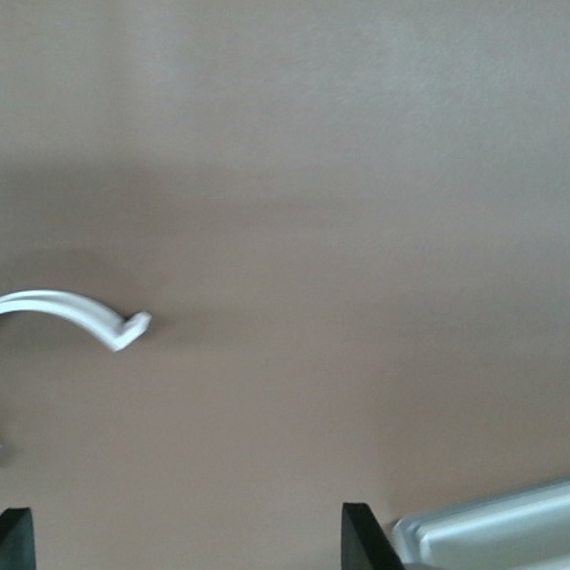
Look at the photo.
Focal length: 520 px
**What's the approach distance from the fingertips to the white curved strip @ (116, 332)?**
Roughly 21.7 centimetres ahead of the tips.

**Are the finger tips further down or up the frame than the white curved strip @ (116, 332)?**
In the frame, the finger tips appear further down.

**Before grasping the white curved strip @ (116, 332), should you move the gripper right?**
no

